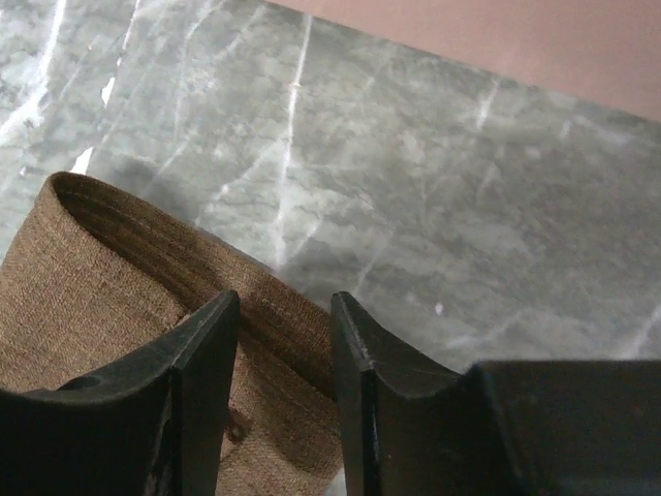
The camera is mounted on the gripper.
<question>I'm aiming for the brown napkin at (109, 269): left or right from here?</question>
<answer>left</answer>
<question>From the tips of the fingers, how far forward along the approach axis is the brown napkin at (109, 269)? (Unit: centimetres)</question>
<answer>0.9 cm</answer>
